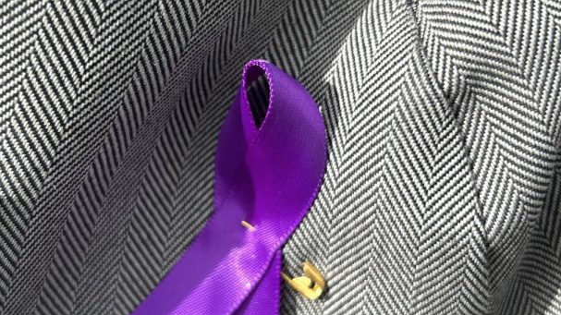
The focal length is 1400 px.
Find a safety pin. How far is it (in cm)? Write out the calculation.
Location: (305, 279)
Edge pixels: (241, 222), (322, 294)
Span in pixels = sqrt((322 - 241)^2 + (294 - 222)^2) = 108 px
Real span ≈ 1.8 cm
Distance from the camera = focal length * real span / span in pixels = 1400 * 1.8 / 108 = 23.3 cm
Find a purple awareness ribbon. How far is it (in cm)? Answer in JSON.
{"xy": [222, 288], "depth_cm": 23.7}
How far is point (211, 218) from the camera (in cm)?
24.3
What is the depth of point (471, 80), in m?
0.23
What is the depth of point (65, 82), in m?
0.21
